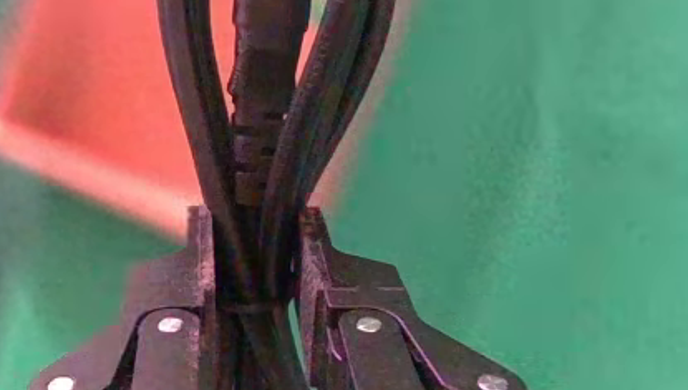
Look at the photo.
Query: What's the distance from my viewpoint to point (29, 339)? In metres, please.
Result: 0.411 m
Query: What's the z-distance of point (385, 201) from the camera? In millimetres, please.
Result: 348 mm
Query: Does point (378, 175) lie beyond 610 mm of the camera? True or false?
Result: False
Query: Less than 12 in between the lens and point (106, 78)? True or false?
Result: False
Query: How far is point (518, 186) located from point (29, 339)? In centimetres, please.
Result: 29.1 cm
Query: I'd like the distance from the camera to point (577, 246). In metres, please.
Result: 0.324 m
